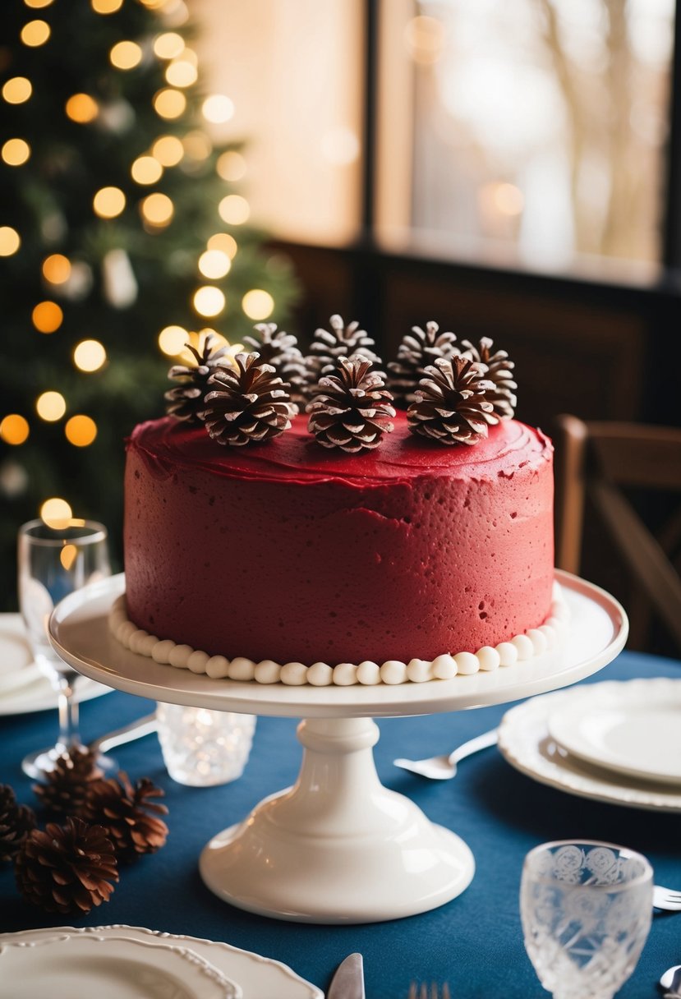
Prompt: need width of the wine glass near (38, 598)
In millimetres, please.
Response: Around 60 millimetres across.

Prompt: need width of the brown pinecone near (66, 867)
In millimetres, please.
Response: Around 53 millimetres across.

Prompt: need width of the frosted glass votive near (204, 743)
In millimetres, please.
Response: Around 56 millimetres across.

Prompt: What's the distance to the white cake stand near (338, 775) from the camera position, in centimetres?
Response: It's 104.6 centimetres away.

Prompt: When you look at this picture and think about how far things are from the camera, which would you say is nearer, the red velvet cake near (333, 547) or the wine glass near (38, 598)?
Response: Should be the red velvet cake.

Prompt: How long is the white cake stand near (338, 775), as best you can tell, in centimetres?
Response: Probably 30.1 centimetres.

